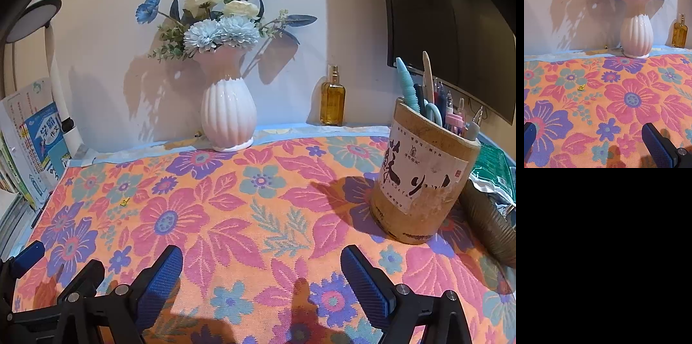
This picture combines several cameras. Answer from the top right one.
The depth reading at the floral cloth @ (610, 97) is 0.22m.
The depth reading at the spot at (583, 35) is 0.40m.
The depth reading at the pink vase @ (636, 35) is 0.30m.
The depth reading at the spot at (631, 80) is 0.26m.
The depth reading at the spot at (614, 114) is 0.19m.
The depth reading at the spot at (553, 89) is 0.23m.
